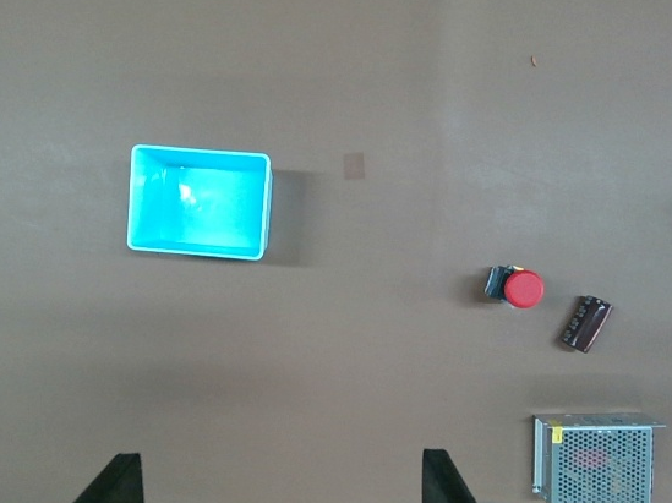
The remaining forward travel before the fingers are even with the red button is 12.3 inches.
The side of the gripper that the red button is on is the right.
